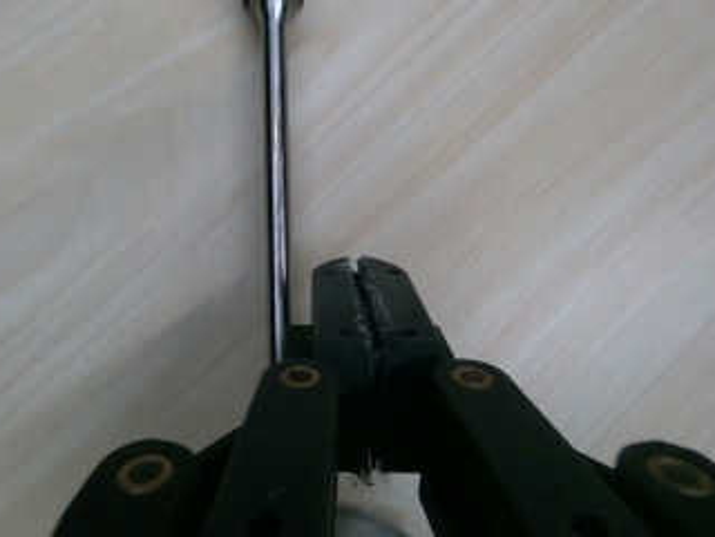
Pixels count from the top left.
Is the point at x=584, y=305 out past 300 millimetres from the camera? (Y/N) N
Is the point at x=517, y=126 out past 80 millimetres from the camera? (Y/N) Y
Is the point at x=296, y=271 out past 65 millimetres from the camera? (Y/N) Y
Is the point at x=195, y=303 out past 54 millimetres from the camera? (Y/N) Y
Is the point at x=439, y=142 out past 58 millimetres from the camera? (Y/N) Y
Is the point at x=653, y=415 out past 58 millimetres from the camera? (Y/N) Y
